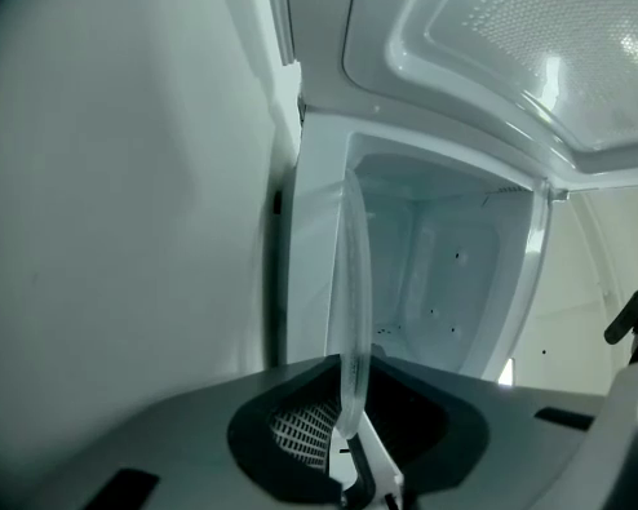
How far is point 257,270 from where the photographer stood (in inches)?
4.87

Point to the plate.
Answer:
(353, 302)

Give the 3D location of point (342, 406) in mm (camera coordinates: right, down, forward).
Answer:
(11, 89, 97)

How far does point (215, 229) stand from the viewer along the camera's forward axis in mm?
75

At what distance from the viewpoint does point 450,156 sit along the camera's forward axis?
106 mm

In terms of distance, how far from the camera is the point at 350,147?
12.0 centimetres

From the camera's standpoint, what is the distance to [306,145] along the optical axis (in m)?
0.11

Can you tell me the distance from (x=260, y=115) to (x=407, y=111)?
7.8cm

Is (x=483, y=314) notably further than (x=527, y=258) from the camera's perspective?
Yes

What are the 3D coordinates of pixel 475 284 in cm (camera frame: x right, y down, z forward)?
(19.7, 3.8, 19.6)

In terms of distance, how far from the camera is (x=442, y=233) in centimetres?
28.7

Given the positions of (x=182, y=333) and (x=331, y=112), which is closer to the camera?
(x=182, y=333)

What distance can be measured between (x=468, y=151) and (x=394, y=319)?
0.38 m

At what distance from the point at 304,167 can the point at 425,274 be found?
0.32 meters

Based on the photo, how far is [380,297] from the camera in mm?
393

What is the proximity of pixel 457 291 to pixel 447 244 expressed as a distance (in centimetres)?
8.1

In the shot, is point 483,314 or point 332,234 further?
point 483,314

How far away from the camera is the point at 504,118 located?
0.06m
